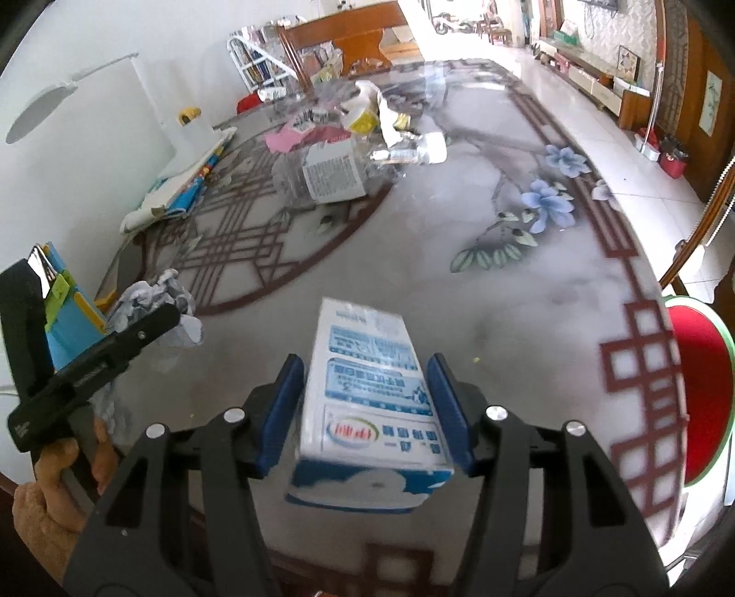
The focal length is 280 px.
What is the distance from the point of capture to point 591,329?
15.1 cm

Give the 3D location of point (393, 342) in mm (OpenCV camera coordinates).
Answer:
(14, 27, 135)

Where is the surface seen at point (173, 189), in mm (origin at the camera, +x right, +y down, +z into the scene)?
(-374, -192, 433)

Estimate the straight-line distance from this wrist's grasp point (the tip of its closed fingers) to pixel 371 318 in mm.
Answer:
32

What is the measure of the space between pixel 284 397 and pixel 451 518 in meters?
0.13

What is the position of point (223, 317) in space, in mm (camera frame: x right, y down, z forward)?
(-139, 28, 252)

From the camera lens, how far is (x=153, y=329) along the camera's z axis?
0.15 meters

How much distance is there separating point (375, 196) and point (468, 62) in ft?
1.75

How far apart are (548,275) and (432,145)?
0.524 feet

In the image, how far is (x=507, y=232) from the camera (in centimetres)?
21.3

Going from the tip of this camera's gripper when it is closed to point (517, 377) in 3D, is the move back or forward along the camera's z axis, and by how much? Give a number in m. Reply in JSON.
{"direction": "forward", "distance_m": 0.026}

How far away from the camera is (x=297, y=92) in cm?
62.4

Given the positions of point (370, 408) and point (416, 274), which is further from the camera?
point (416, 274)

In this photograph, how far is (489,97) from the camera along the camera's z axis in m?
0.35

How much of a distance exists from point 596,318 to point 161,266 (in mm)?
516

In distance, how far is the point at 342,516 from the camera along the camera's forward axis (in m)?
0.14

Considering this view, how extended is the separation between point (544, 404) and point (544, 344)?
0.04 meters

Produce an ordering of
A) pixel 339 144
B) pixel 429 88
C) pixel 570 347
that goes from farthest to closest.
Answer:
pixel 429 88
pixel 339 144
pixel 570 347

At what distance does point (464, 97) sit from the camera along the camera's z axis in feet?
1.20

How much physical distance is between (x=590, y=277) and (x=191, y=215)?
0.53 m

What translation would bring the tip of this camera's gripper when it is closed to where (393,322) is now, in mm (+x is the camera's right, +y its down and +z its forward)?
(14, -18, 27)

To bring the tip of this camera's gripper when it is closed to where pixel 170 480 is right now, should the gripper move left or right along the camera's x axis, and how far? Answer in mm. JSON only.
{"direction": "left", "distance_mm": 52}

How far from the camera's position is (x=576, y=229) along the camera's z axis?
19.3 centimetres

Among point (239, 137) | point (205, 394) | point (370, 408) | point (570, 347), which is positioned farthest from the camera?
point (239, 137)

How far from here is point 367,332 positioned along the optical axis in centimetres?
13.7

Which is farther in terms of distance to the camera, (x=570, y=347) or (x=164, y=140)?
(x=164, y=140)

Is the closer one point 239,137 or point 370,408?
point 370,408
